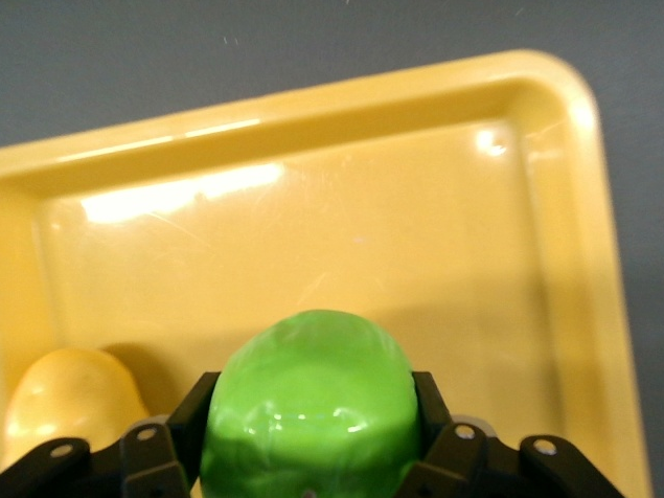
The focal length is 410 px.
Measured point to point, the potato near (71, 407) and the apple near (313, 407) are 5.3 inches apart.
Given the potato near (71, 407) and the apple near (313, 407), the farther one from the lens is the potato.
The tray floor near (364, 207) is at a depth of 8.9 inches.
